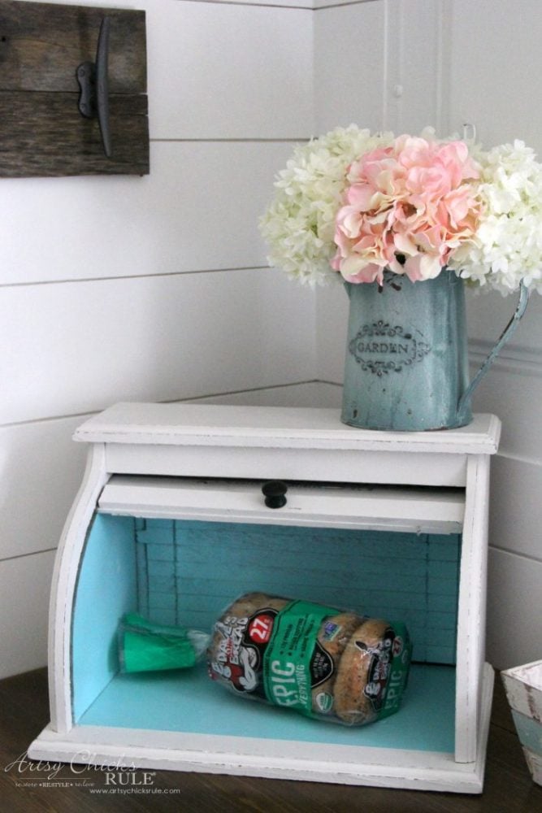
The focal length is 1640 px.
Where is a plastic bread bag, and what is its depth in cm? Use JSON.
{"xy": [311, 658], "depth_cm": 157.1}
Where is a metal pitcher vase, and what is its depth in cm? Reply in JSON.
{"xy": [411, 354], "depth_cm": 157.5}
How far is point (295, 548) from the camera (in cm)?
174.7
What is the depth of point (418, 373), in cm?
157.6
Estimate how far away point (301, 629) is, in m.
1.591
